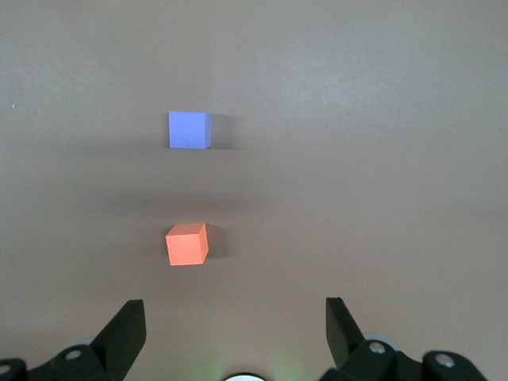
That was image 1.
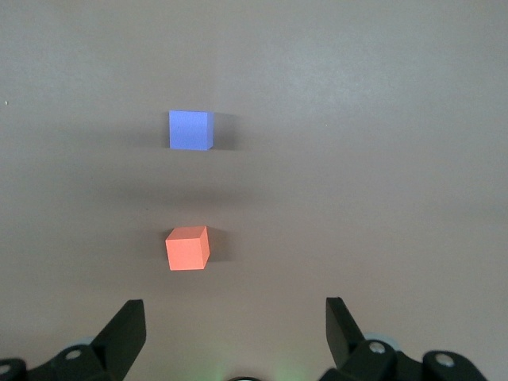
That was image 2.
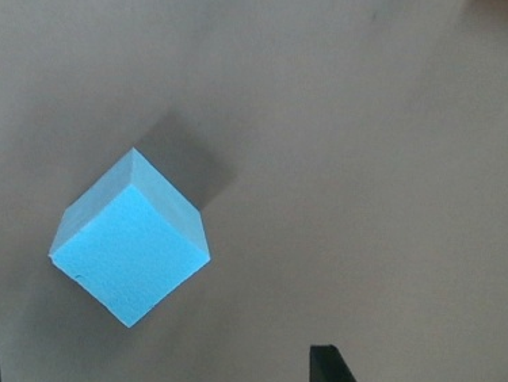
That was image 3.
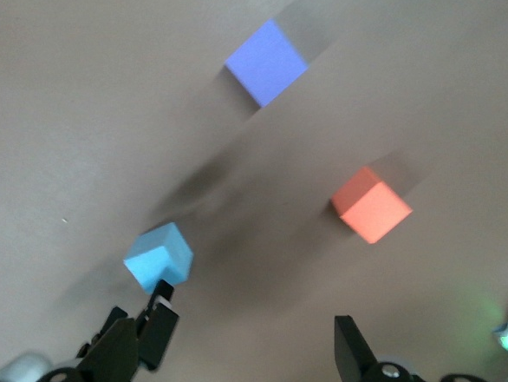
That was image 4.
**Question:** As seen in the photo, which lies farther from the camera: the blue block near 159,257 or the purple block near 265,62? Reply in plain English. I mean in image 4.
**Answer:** the blue block

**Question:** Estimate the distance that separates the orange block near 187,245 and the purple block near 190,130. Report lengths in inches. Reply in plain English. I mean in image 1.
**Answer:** Best guess: 8.1 inches.

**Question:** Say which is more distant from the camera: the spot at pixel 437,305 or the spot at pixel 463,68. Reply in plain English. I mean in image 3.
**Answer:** The spot at pixel 437,305 is the more distant one.

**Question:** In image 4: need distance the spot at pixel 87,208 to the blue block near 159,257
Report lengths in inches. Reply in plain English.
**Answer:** Somewhere around 5.3 inches.

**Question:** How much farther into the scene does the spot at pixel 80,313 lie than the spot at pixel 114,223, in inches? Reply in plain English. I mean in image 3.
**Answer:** Around 3.5 inches deeper.

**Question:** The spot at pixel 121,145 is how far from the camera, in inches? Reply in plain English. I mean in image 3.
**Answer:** About 11.6 inches.

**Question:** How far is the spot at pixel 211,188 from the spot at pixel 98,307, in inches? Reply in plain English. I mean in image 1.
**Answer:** roughly 14.6 inches

